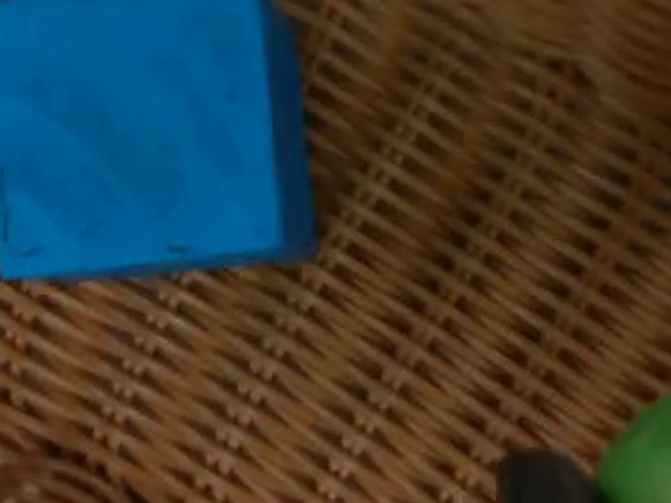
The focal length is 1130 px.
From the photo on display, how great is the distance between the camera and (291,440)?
0.784 ft

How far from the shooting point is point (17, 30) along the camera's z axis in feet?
0.631

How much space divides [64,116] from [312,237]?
5.9cm

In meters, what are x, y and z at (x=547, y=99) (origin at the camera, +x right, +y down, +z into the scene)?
(0.045, -0.032, 0.238)

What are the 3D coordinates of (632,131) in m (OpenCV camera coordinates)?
(0.062, -0.025, 0.236)

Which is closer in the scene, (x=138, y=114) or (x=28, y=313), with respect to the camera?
(x=138, y=114)

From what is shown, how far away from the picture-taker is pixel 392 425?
0.236 metres

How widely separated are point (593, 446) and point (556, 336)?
23 mm

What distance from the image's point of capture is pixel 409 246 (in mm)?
239

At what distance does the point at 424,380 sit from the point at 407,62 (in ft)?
0.223

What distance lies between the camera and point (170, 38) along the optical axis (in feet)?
0.621

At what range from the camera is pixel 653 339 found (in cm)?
23.3

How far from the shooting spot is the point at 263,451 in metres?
0.238

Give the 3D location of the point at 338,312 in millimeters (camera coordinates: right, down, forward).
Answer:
(1, 13, 240)

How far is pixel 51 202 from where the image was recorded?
18.9 cm

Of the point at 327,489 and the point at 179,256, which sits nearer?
the point at 179,256

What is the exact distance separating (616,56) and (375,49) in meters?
0.051

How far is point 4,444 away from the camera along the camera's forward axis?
9.76 inches

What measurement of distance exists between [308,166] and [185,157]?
0.174 feet
